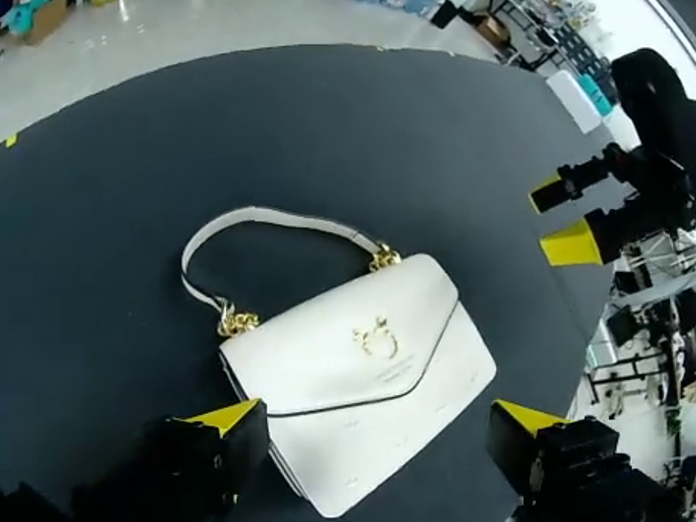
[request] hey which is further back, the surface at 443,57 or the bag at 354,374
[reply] The surface at 443,57.
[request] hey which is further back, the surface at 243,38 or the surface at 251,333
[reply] The surface at 243,38.
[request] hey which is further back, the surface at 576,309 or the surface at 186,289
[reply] The surface at 576,309.
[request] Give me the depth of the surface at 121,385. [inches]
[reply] About 7.2 inches.
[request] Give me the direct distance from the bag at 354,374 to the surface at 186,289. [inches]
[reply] About 5.8 inches.
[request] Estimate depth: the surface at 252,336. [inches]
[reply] About 8.0 inches.
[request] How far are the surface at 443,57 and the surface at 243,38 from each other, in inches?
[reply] About 61.7 inches.
